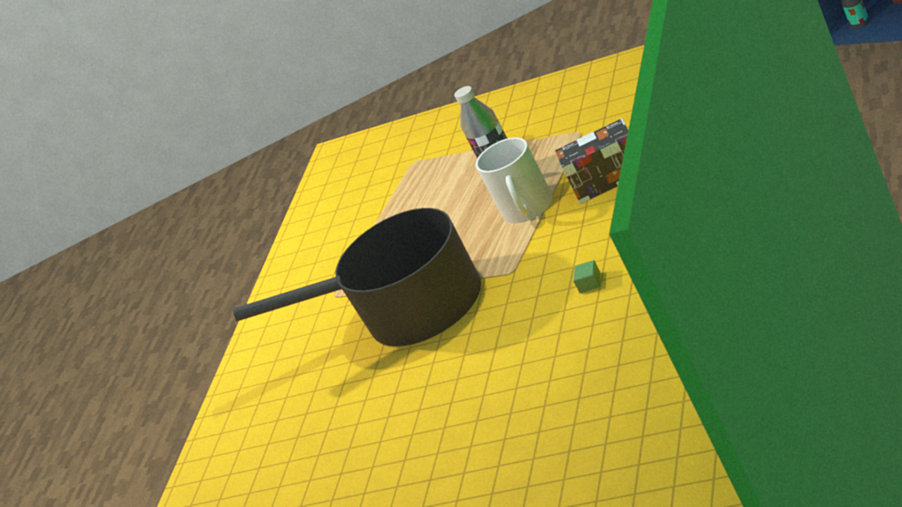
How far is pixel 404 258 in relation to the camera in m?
2.704

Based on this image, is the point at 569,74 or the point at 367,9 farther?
the point at 367,9

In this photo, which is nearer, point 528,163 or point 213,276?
point 528,163

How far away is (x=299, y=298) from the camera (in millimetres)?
2587

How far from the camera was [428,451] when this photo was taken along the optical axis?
2.340 meters

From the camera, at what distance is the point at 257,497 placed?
2432mm

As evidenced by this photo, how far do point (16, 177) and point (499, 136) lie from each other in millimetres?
2795

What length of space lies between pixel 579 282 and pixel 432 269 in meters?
0.222

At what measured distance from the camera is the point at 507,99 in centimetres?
307.7

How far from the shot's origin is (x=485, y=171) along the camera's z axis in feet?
8.752

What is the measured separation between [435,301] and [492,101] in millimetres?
673

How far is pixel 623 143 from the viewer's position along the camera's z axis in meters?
2.633

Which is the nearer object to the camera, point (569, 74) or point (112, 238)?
point (569, 74)

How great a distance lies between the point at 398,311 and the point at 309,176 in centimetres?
72.1

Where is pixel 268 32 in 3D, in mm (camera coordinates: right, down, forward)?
(-554, -669, 5091)

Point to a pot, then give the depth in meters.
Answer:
[389, 263], 2.699 meters

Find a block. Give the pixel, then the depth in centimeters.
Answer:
(586, 276), 246.2 centimeters

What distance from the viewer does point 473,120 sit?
108.26 inches

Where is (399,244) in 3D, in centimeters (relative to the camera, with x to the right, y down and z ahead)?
(-8.3, -1.4, 269.2)
